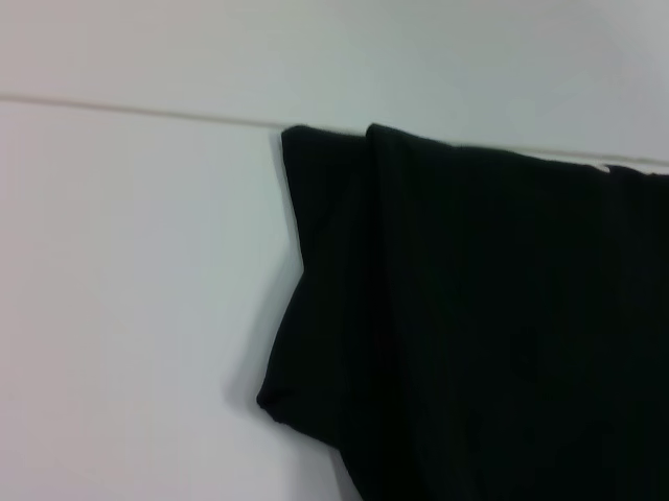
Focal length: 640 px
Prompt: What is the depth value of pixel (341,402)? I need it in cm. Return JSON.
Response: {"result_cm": 23.8}

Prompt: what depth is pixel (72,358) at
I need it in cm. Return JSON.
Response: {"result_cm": 21.9}

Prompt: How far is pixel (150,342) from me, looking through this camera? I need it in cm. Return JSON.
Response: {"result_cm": 23.3}

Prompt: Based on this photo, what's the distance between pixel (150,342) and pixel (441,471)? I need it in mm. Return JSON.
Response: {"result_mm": 113}

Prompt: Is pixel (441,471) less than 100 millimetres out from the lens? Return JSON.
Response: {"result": false}

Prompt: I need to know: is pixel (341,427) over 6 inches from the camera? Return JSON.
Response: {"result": true}

